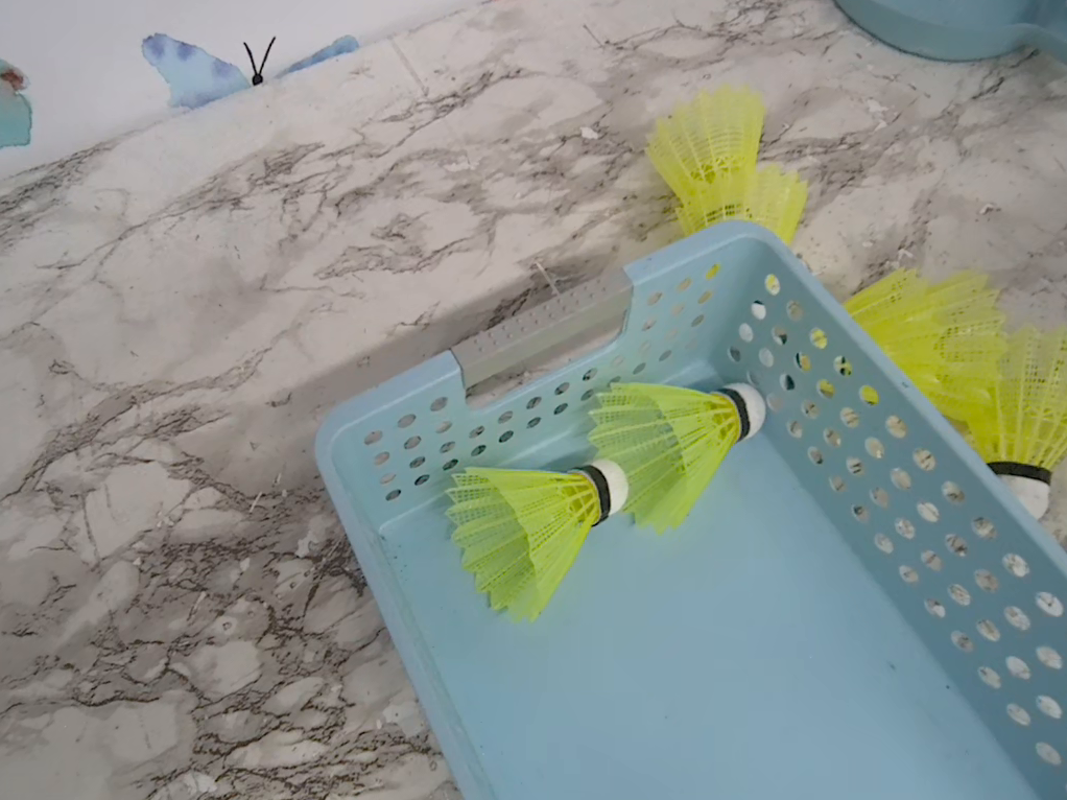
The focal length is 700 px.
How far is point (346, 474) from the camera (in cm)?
28.1
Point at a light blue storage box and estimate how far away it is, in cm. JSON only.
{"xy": [847, 687], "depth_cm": 29.7}
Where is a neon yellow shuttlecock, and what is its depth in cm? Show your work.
Position in the image: (666, 430)
Edges: (611, 385), (715, 471)
Size in the image = sqrt((715 - 611)^2 + (471 - 385)^2) = 135 px
Real size ≈ 5.7 cm
Distance = focal length * real size / size in the image = 700 * 5.7 / 135 = 29.6 cm
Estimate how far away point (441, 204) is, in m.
0.420
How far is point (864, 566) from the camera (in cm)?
31.6
